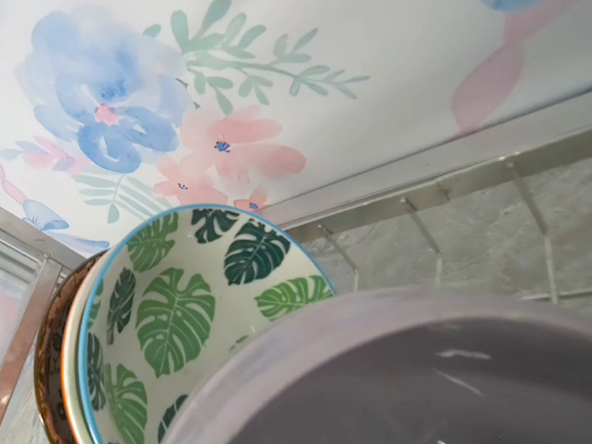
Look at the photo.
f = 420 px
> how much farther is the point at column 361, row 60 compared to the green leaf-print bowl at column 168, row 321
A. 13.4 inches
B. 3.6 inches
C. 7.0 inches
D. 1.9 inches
B. 3.6 inches
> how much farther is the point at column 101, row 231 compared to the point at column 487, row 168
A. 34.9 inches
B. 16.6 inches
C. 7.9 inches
C. 7.9 inches
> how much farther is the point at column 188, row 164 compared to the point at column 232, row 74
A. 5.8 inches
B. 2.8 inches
B. 2.8 inches
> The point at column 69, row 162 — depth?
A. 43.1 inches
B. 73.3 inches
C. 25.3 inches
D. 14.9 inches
D. 14.9 inches
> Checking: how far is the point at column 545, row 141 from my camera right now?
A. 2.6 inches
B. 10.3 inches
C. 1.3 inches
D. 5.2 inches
B. 10.3 inches
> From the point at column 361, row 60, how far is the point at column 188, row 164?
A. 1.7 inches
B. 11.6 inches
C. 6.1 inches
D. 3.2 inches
C. 6.1 inches
